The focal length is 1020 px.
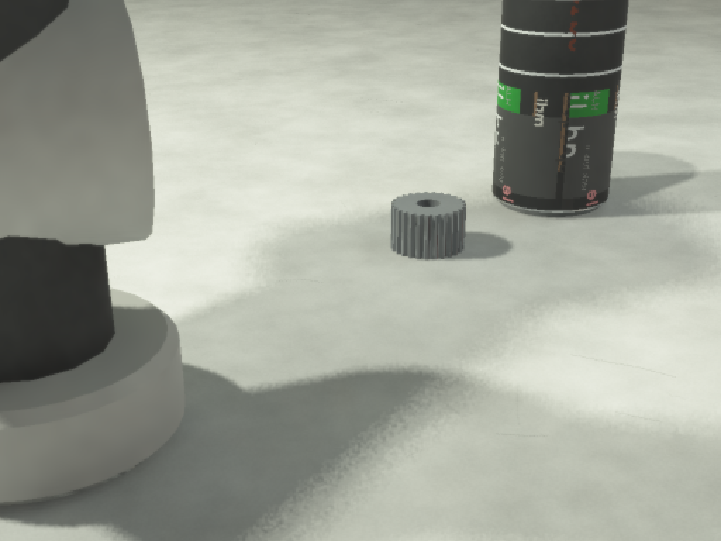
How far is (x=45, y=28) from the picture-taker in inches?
11.91

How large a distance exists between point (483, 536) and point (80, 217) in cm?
15.9

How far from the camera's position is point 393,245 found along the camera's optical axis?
0.53 metres

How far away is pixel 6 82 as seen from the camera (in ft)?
0.96

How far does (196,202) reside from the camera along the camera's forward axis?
611 millimetres

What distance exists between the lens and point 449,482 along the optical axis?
338mm

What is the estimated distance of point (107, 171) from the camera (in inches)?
12.12

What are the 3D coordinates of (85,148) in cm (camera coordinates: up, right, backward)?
(3.6, -8.2, -30.2)

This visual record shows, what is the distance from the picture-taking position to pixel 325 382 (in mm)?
402

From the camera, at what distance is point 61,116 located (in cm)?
29.8

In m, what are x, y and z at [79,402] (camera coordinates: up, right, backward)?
(-0.042, -0.090, -0.320)

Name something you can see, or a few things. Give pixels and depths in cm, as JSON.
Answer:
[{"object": "can", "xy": [558, 92], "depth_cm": 55.1}, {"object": "gear", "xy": [428, 226], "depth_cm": 51.5}]
